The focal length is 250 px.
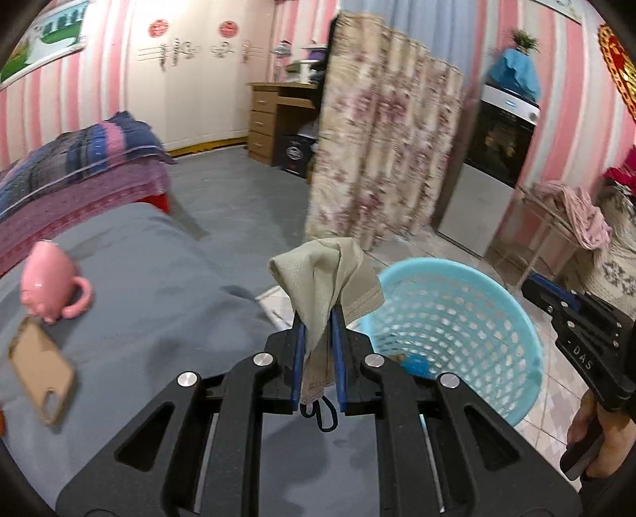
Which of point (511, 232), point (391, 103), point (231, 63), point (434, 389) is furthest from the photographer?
point (231, 63)

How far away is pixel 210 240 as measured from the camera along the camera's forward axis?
1.113 m

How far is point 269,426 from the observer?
0.465ft

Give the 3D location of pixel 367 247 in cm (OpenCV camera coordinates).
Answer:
(22.7, -2.7, 109.8)

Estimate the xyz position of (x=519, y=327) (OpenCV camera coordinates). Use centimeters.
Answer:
(27.7, 10.3, 24.0)

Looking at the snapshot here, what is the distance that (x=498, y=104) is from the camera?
2.837 feet

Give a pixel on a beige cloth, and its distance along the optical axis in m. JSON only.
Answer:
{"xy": [326, 274], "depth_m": 0.121}

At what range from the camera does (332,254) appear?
122mm

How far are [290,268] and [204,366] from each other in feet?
0.429

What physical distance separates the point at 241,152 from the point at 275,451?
8.381ft

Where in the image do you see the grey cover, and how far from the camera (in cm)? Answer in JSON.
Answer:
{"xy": [158, 318], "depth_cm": 19.2}

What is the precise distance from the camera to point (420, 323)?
0.373 metres

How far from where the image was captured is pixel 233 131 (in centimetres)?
239.7

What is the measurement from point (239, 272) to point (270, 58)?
2.582 metres

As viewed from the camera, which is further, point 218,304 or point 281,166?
point 281,166

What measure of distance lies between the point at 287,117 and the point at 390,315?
1.917 m

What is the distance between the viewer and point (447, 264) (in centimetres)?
31.7

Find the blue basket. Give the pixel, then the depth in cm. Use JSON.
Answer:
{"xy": [456, 318], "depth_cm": 34.2}

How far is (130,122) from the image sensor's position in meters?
1.030

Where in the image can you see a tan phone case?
(41, 376)
